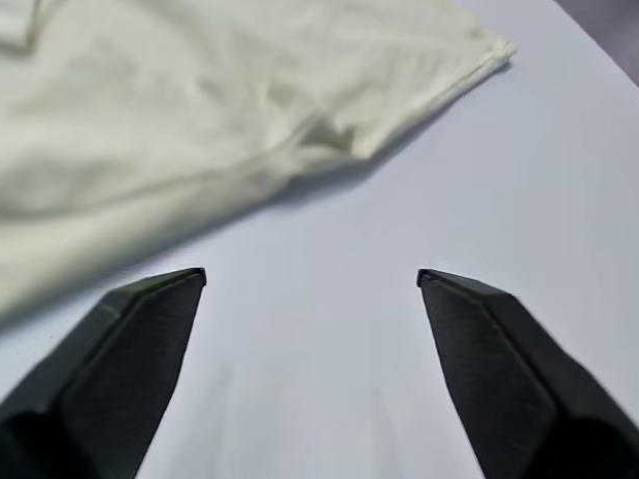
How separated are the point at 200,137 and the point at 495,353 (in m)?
0.158

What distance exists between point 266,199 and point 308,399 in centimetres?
9.8

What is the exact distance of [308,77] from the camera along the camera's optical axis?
0.665 feet

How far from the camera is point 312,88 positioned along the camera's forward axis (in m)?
0.201

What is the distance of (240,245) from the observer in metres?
0.151

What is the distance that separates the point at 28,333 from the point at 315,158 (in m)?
0.153

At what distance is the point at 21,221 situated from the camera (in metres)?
0.123

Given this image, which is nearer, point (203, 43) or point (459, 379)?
point (459, 379)

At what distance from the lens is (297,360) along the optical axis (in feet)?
0.452

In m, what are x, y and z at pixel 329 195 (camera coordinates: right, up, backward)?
(0.005, 0.025, -0.178)

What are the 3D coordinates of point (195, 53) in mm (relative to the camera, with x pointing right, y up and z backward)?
(-70, 105, -181)

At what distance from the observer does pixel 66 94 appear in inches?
5.80

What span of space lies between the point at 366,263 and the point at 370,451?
8.8 centimetres

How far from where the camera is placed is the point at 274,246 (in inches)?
6.15

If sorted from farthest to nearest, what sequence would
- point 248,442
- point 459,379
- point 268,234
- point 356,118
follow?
point 356,118 > point 268,234 > point 248,442 > point 459,379

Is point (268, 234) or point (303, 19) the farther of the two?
point (303, 19)

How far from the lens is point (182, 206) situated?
14.6 cm

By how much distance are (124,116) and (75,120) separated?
0.065ft

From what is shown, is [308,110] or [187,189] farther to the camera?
[308,110]

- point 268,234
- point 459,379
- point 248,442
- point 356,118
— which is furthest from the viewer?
point 356,118

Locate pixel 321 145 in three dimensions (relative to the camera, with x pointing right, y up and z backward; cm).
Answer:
(0.1, 5.5, -18.8)

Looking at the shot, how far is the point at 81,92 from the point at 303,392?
0.174 metres

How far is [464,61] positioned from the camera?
0.270m
